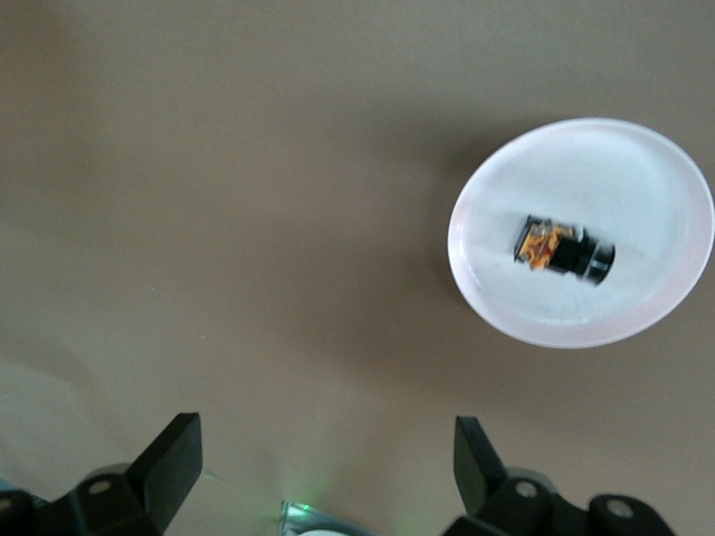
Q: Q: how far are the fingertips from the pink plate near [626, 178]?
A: approx 28 centimetres
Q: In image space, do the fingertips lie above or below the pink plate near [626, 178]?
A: below
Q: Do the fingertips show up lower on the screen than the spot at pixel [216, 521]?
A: no
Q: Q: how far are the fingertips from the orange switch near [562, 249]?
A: approx 24 centimetres
